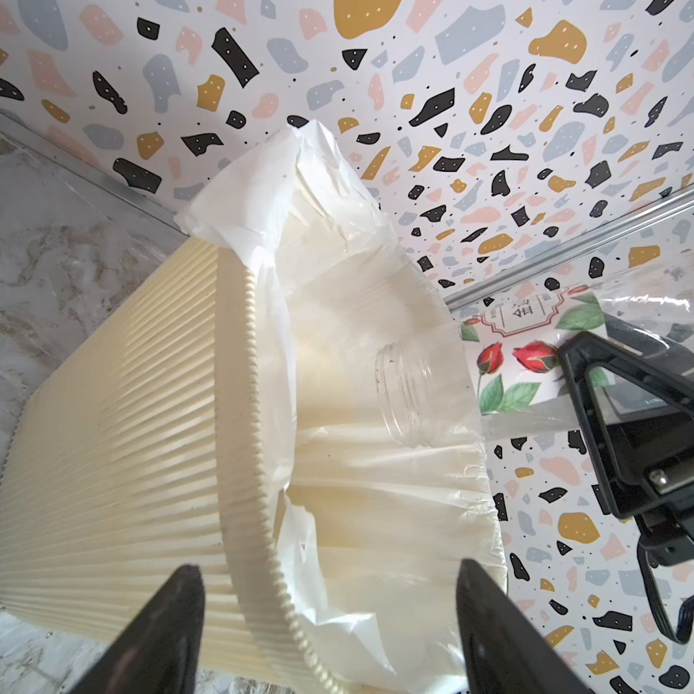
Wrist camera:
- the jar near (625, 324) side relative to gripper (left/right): Right.
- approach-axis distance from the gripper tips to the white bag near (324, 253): 183 millimeters.
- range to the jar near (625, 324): 196 millimeters.
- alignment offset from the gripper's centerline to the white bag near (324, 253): 5 millimeters left, then 34 millimeters up.
